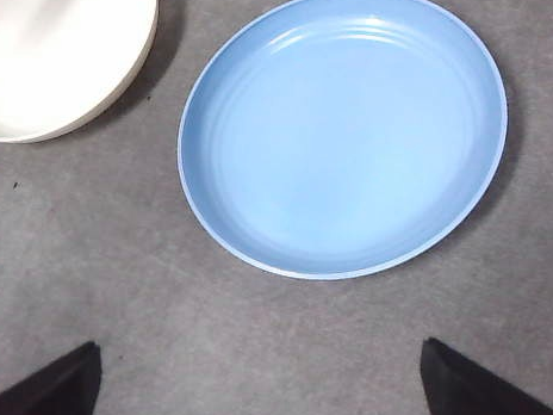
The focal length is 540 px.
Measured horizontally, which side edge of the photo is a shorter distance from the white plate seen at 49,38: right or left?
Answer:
Left.
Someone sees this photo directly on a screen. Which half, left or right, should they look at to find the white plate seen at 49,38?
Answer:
Left.
